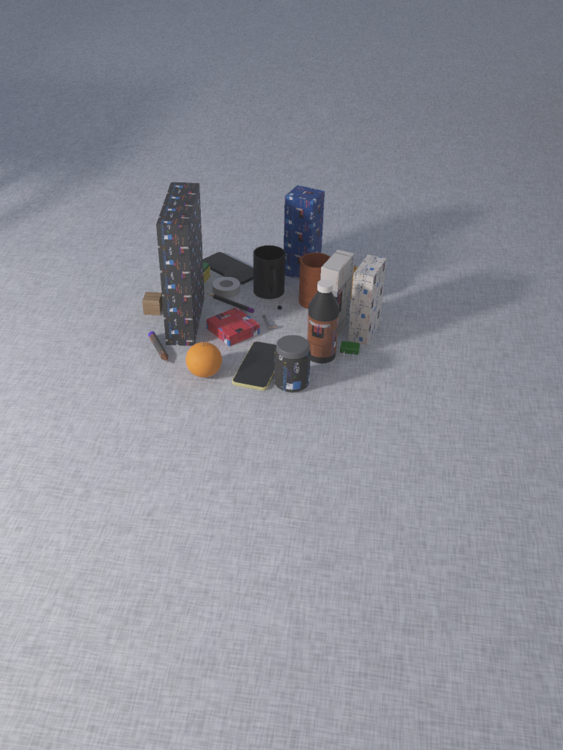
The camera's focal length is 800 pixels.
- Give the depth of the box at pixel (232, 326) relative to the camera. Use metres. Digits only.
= 1.70
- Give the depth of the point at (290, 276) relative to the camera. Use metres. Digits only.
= 1.92
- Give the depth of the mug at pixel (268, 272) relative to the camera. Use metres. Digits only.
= 1.80
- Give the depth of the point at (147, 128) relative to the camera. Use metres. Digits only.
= 2.69
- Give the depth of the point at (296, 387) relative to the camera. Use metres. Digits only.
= 1.55
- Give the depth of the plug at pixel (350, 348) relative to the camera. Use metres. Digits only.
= 1.66
